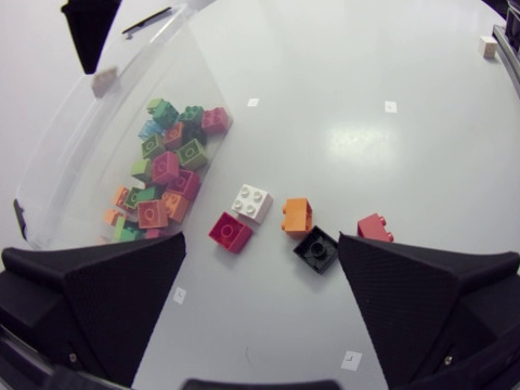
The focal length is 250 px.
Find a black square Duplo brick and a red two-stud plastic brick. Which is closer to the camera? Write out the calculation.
Black square Duplo brick: pixel (317, 248), depth ≈ 21.1 cm
Red two-stud plastic brick: pixel (231, 233), depth ≈ 24.4 cm
Comparison: 21.1 < 24.4
Closer: black square Duplo brick
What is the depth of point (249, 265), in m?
0.24
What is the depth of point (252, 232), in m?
0.26
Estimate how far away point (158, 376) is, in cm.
20.6
